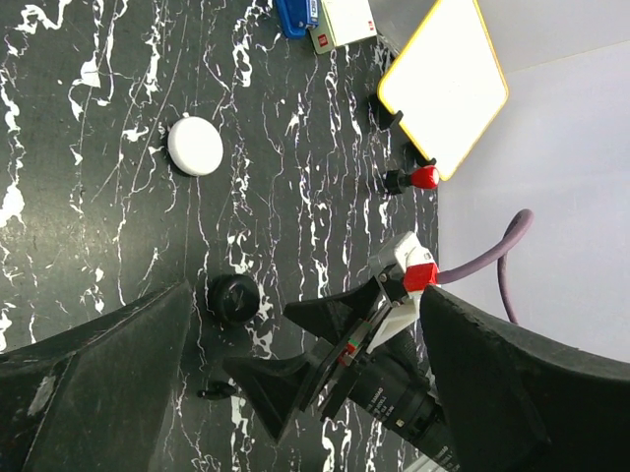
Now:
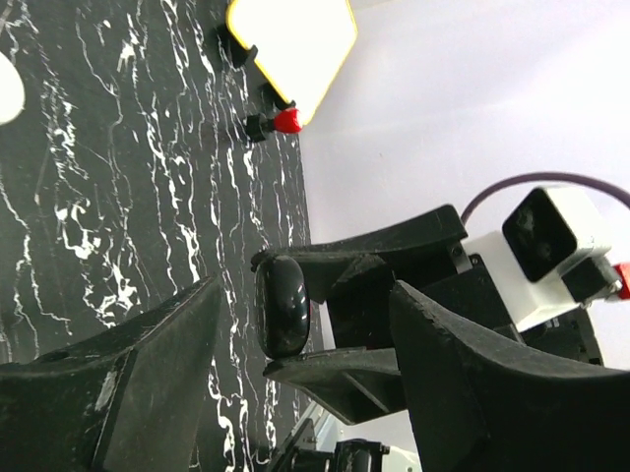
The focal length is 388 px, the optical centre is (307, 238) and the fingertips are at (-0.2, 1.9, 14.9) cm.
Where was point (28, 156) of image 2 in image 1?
[217, 196]
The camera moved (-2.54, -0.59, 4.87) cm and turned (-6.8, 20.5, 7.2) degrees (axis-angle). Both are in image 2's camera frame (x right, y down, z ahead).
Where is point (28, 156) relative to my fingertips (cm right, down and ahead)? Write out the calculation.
Match in image 1: (217, 196)
Lens distortion: small
Corrected for the turn = (217, 196) rotated by (6.8, -20.5, -7.2) degrees = (37, 161)
Disparity in x = 37 - 28 = 9 px, too small to triangulate
Estimated depth ≈ 25.1 cm
Right of the camera ≈ -18.4 cm
Down from the camera ≈ -5.4 cm
Offset = (right, down, depth) - fingertips = (-18.4, -5.4, 25.1) - (-0.2, 1.9, 14.9) = (-18.2, -7.3, 10.2) cm
Between the fingers? no
